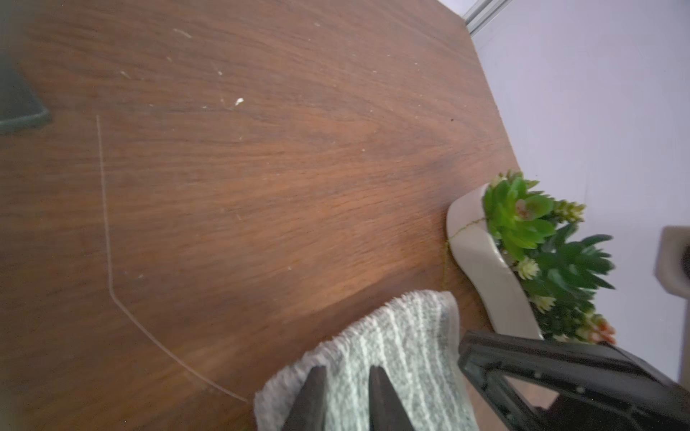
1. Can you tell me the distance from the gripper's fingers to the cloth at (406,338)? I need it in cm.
6.9
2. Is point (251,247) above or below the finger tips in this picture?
above
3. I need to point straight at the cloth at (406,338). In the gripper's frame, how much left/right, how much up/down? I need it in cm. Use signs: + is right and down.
(3.8, 3.9)
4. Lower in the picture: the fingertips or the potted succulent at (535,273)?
the fingertips
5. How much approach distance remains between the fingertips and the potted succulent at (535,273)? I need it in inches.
3.6
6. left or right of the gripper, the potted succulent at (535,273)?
right
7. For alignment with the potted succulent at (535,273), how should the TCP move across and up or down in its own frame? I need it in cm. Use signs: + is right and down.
(15.1, 3.0)
